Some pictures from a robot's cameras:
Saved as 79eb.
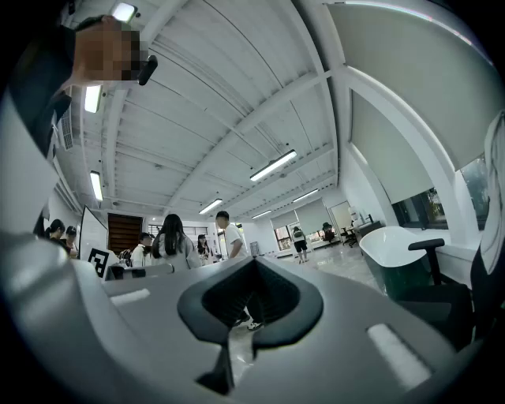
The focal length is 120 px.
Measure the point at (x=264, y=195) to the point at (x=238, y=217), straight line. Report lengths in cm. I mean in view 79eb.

131

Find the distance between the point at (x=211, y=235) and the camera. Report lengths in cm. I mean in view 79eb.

408

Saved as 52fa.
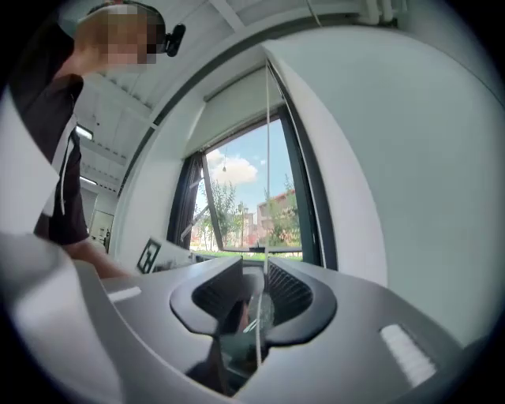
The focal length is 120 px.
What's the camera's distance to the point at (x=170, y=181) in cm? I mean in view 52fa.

62

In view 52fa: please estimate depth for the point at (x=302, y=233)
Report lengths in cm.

31

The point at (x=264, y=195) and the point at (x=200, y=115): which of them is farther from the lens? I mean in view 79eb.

point at (x=264, y=195)

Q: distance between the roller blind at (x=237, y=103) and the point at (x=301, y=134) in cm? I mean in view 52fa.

54

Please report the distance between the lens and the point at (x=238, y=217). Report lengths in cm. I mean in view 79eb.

447

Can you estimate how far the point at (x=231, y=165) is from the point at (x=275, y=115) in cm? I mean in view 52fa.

41

